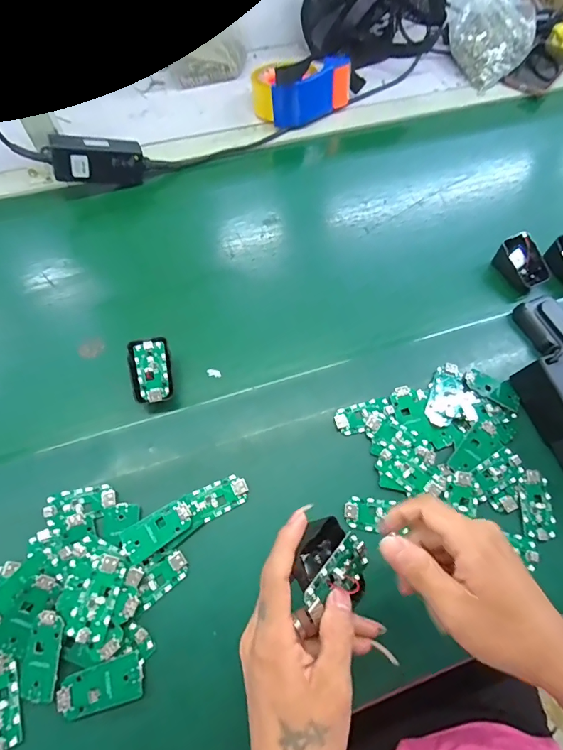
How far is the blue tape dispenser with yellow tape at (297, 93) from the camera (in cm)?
65.1
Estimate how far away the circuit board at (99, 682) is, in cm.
32.7
